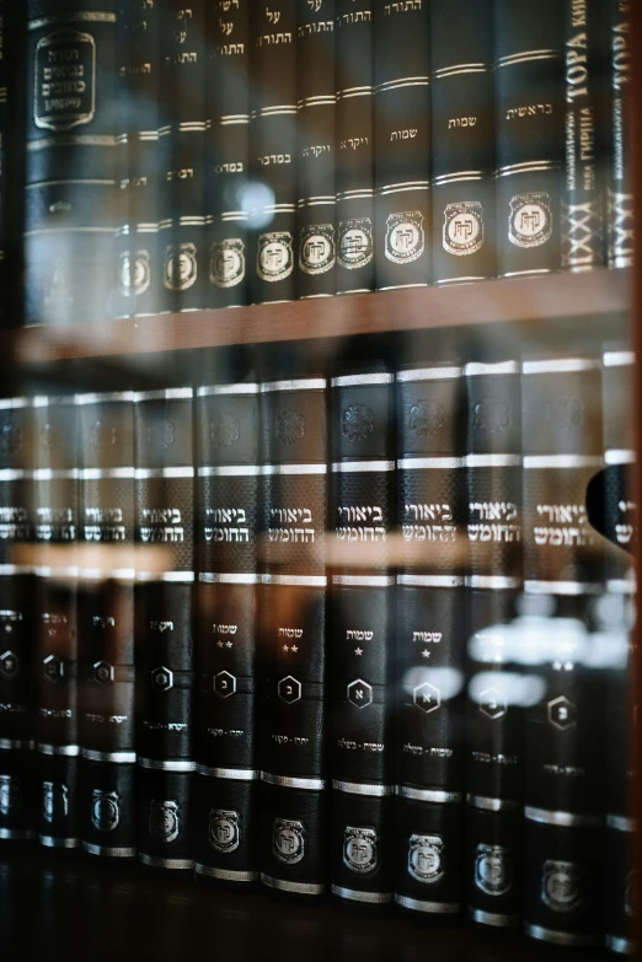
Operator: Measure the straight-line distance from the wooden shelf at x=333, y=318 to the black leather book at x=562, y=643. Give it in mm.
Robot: around 202 millimeters
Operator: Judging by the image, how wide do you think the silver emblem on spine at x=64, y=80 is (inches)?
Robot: around 1.4 inches
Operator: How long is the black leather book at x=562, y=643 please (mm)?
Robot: around 290 millimeters
